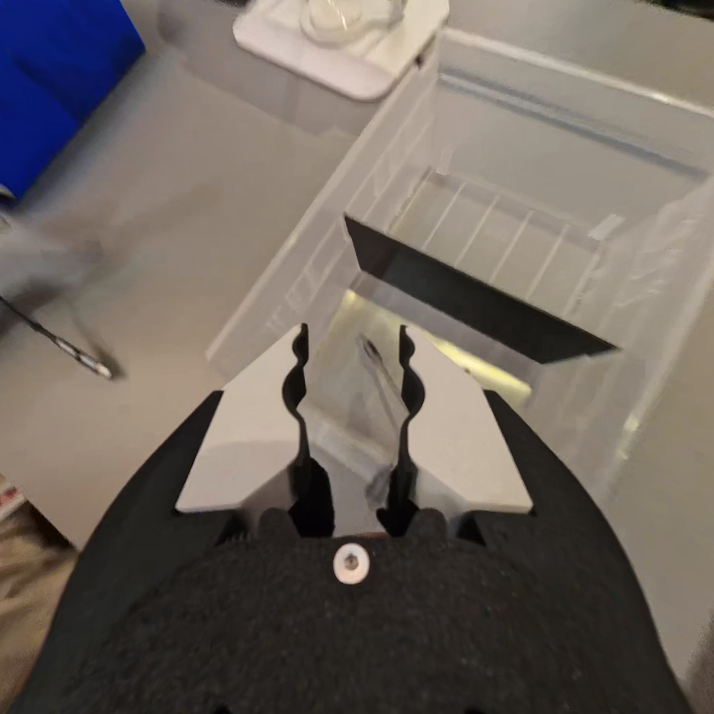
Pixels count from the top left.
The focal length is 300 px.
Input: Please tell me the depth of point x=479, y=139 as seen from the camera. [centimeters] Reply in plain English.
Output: The distance between the lens and point x=479, y=139 is 25.9 centimeters.
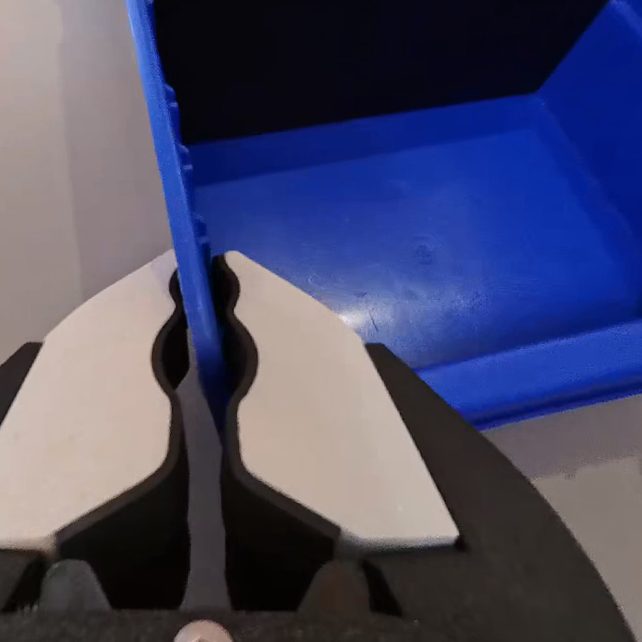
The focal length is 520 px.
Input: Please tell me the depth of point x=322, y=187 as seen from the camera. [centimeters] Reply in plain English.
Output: The distance between the lens and point x=322, y=187 is 23.3 centimeters.
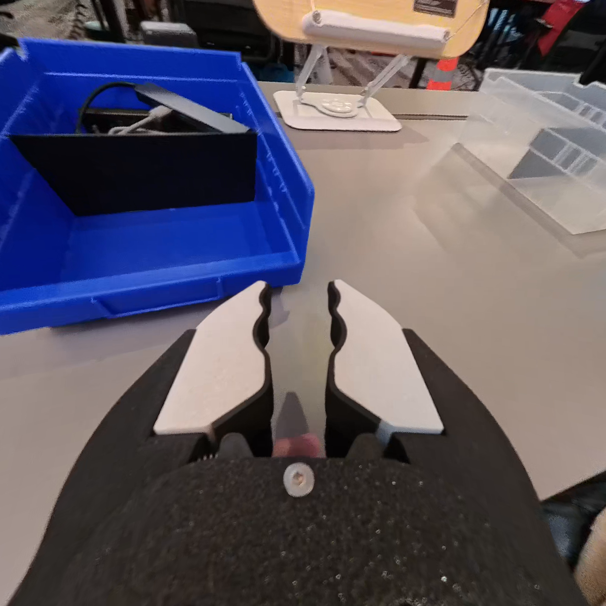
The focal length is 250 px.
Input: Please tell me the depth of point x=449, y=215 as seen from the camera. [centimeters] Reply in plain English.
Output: The distance between the lens and point x=449, y=215 is 34.2 centimeters.
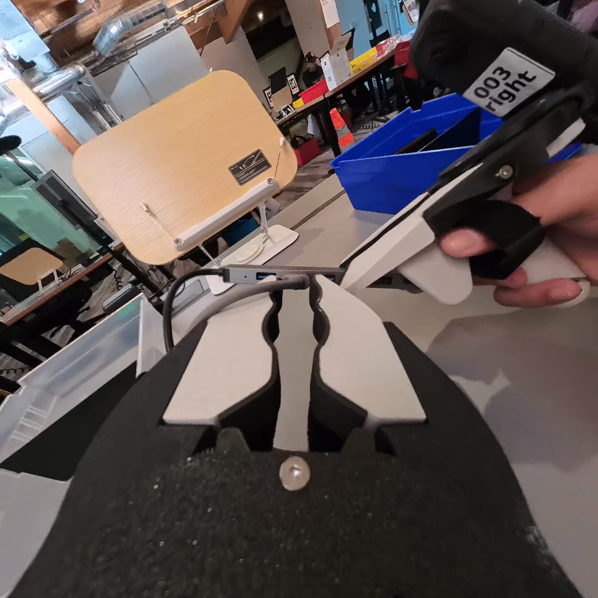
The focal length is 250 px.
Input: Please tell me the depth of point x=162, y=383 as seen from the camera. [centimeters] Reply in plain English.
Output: The distance between the lens and point x=162, y=383 is 7.1 centimeters.
